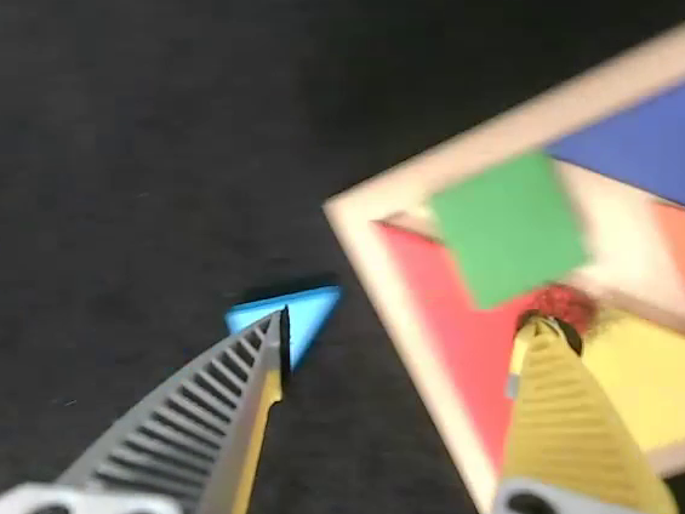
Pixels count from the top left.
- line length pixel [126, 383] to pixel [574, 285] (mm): 149
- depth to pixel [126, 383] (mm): 190
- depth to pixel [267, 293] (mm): 179
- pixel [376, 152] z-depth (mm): 166
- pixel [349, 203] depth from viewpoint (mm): 165
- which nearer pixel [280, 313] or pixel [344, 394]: pixel [280, 313]
